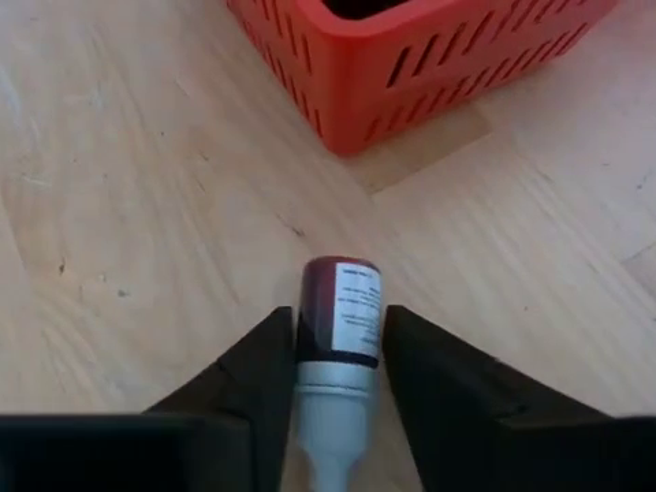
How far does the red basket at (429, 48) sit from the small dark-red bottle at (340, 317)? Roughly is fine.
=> I'd say 6 centimeters.
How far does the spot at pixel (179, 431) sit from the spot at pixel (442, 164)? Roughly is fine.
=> I'd say 11 centimeters.
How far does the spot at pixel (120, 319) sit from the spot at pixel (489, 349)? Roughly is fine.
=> I'd say 9 centimeters.
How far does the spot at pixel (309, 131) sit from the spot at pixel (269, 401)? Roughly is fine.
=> I'd say 9 centimeters.
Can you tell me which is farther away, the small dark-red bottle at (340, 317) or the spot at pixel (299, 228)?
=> The spot at pixel (299, 228), by depth.
